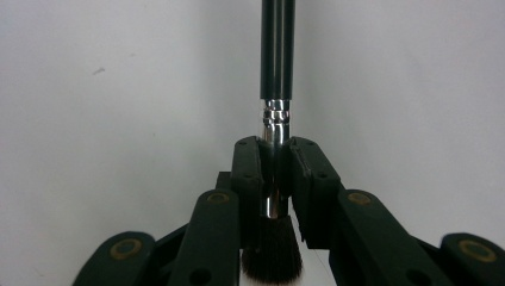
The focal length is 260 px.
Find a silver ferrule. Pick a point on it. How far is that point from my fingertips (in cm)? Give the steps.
Where the fingertips would meet: pixel (272, 162), depth: about 11.2 cm
Silver ferrule: pixel (275, 118), depth: about 8.6 cm
Forward = object depth - fingertip depth = 8.6 - 11.2 = -2.6 cm
Right of the fingertips: about -0.1 cm
Down from the fingertips: about -1.6 cm
Straight-line distance = sqrt(forward^2 + right^2 + down^2) = sqrt((-2.6)^2 + (-0.1)^2 + (-1.6)^2) = 3.1 cm
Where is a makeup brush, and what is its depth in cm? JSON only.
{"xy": [272, 260], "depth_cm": 8.4}
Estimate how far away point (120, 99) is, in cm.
13.5
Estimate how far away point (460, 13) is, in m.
0.147
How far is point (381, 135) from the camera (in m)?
0.156
